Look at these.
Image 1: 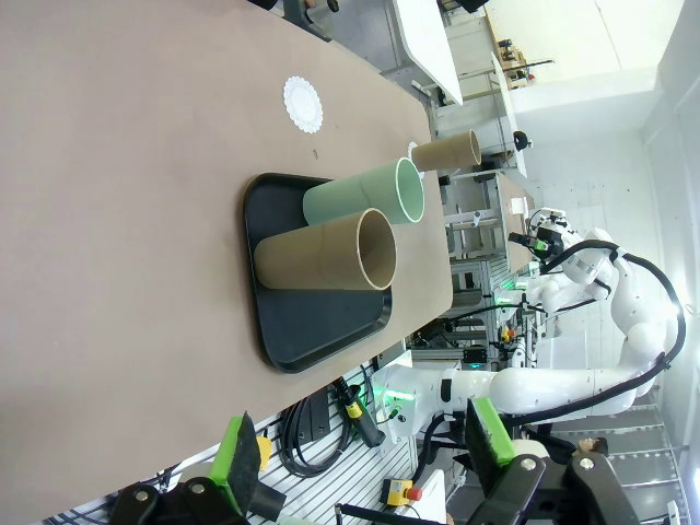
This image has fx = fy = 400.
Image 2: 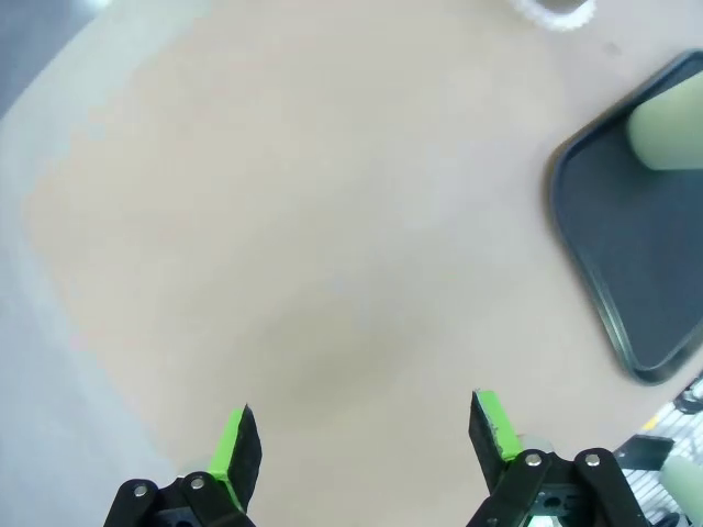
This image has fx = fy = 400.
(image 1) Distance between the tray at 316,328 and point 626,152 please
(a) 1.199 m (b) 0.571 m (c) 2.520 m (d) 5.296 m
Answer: d
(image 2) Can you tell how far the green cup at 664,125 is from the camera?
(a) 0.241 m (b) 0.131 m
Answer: a
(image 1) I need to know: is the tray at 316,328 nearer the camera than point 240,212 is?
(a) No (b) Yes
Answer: a
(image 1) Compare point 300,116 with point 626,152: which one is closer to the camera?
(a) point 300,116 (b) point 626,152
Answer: a
